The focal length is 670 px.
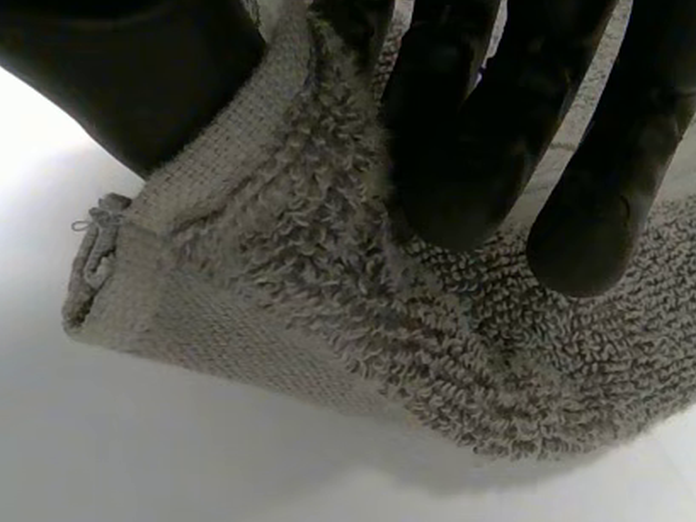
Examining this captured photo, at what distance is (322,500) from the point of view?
12.7cm

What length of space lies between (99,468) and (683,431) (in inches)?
5.67

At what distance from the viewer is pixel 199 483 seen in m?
0.12

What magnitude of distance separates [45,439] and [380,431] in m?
0.06

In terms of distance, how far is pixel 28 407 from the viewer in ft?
0.40

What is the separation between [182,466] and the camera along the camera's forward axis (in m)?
0.12

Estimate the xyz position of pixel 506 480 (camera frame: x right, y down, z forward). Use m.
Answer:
(0.034, 0.048, 0.143)

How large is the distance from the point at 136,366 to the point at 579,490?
100mm

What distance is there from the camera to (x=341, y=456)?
13.2cm

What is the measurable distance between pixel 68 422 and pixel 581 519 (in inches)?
4.29

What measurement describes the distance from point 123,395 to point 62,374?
0.039ft

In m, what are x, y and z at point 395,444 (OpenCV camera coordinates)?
(0.010, 0.038, 0.137)

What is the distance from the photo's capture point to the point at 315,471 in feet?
0.42

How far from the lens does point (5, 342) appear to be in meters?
0.13

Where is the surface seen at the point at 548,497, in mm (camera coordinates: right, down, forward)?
(45, 52, 144)

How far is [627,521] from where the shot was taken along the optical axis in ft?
0.49

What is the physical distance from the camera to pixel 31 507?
4.42 inches
